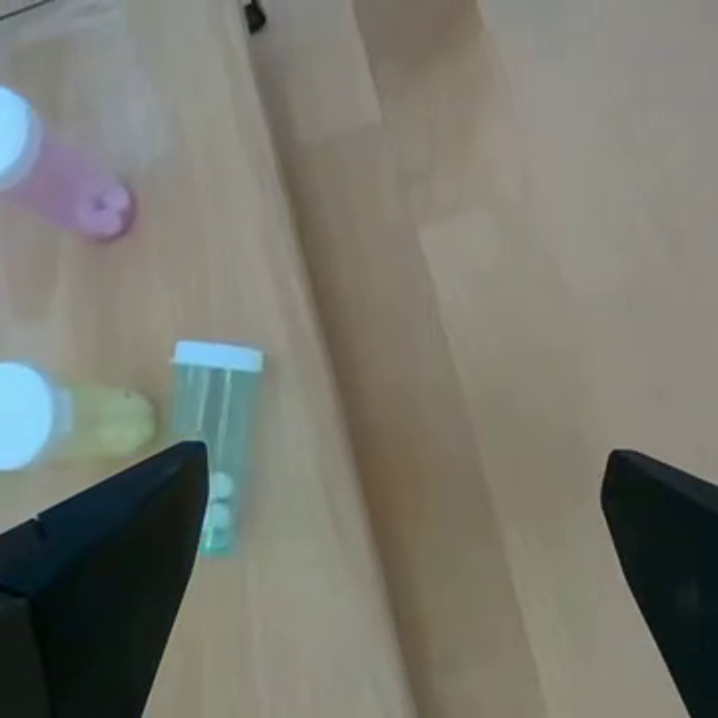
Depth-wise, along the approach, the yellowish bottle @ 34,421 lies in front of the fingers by 4cm.
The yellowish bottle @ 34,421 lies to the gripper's left.
